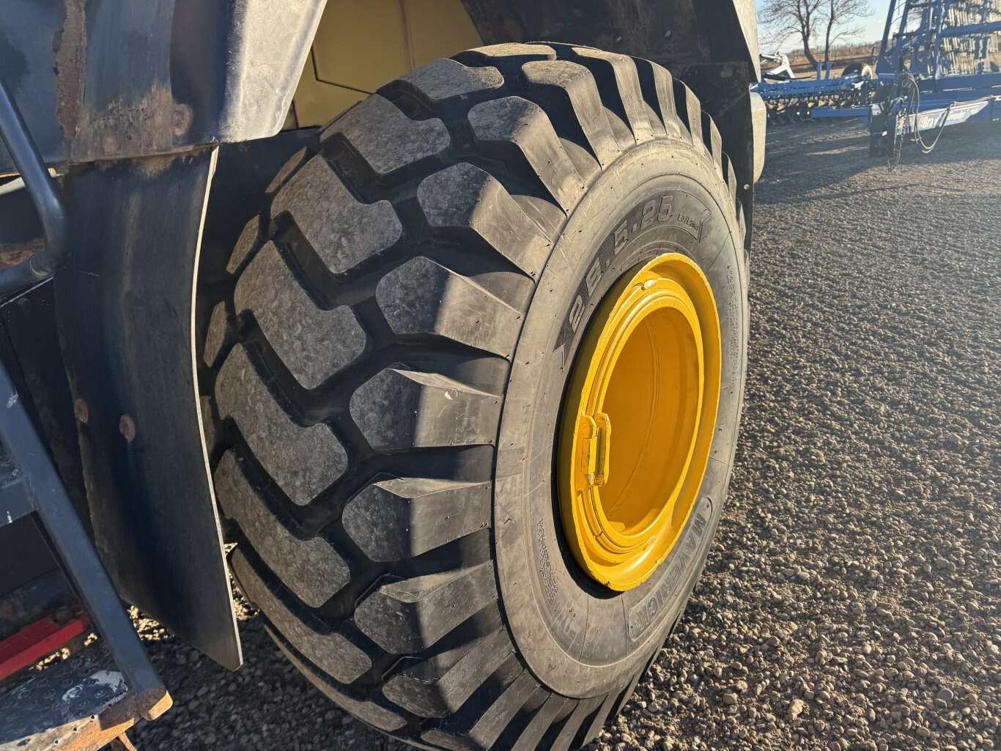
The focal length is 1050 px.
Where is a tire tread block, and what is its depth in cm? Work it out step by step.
Pixel: (278, 433)
Edge pixels: (221, 368), (325, 486)
Apparent size = √((325 − 221)² + (486 − 368)²) = 157 px
Physical size ≈ 25.3 cm
Depth = focal length × physical size ÷ apparent size = 1050 × 25.3 ÷ 157 = 169.2 cm
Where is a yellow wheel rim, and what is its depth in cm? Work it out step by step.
Pixel: (639, 422)
Edge pixels: (609, 587), (672, 253)
Apparent size = √((672 − 609)² + (587 − 253)²) = 340 px
Physical size ≈ 76.5 cm
Depth = focal length × physical size ÷ apparent size = 1050 × 76.5 ÷ 340 = 236.2 cm
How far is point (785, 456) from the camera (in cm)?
322.9
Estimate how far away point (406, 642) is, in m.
1.677
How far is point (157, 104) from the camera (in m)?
1.505
